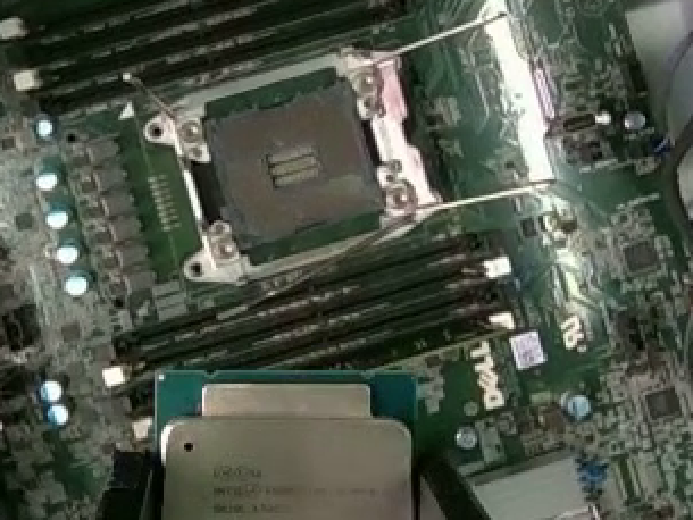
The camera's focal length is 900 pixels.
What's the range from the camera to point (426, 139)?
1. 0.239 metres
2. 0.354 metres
2
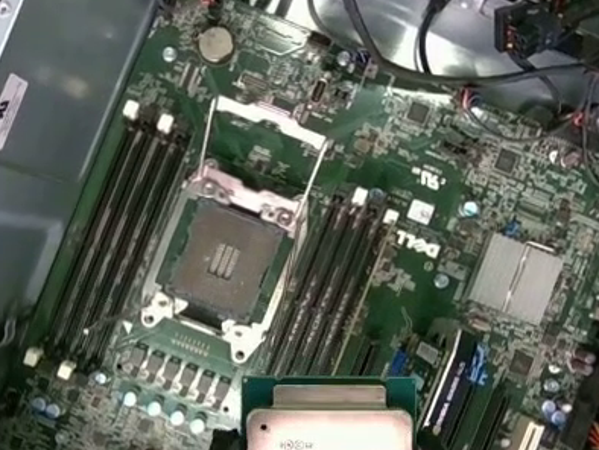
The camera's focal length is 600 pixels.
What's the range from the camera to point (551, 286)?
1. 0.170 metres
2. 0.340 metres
2
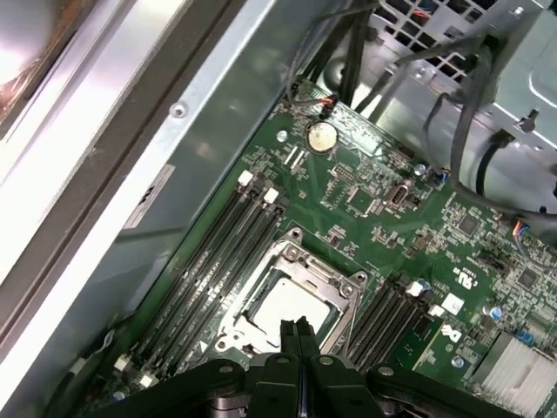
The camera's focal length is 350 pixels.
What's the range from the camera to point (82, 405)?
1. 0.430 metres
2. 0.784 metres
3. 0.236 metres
3
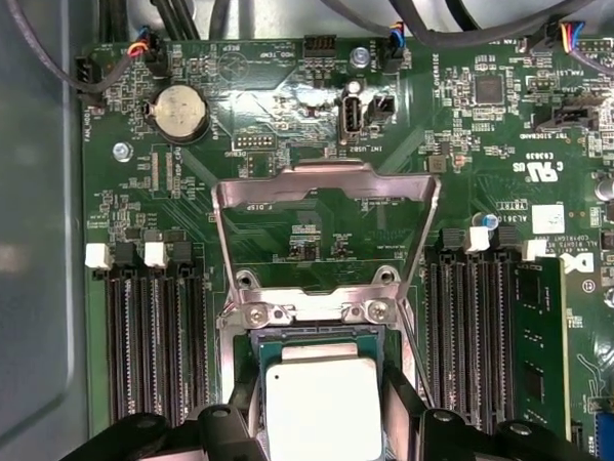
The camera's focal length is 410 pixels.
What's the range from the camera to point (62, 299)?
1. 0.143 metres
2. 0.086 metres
1
